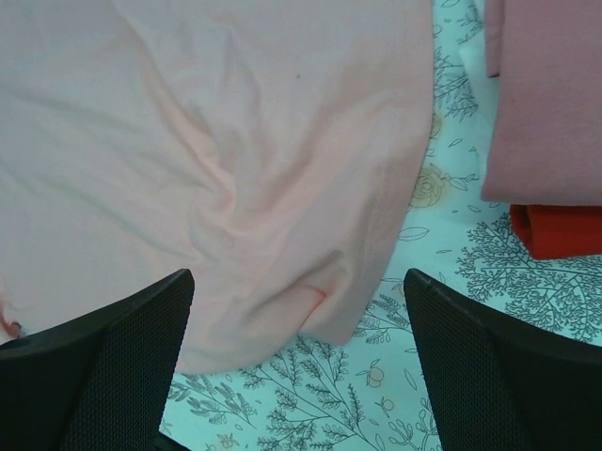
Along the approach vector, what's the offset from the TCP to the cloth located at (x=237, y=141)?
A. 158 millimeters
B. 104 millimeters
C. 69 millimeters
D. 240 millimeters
A
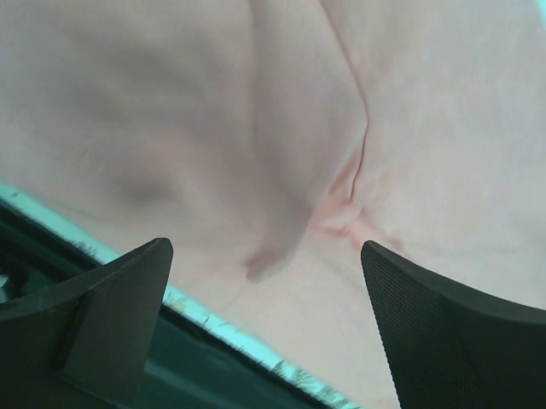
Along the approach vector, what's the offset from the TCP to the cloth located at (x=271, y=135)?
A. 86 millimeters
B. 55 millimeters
B
